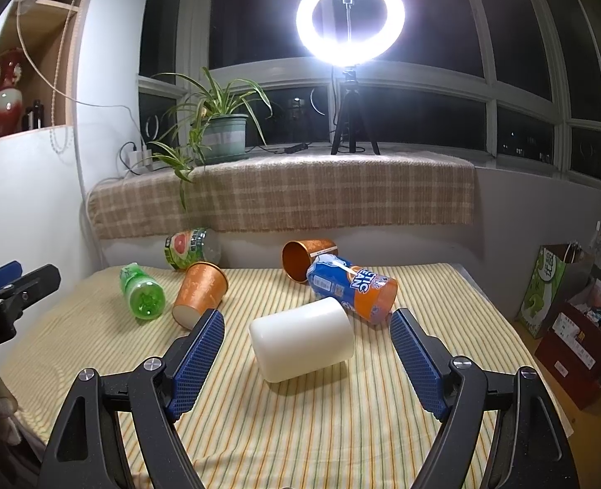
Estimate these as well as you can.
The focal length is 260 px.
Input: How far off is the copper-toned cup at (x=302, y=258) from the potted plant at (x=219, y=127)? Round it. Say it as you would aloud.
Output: Thirty-six centimetres.
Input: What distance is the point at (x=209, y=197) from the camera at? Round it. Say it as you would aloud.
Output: Forty-seven centimetres.
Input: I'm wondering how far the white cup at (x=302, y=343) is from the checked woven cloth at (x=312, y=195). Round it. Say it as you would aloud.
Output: Thirty centimetres.
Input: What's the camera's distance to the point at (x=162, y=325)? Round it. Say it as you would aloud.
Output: Thirty-two centimetres.
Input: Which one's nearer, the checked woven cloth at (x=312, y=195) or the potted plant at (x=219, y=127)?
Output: The checked woven cloth.
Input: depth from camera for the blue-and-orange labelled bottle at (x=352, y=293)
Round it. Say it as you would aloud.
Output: Thirty-one centimetres.
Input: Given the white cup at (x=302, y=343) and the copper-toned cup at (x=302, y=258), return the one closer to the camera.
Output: The white cup.
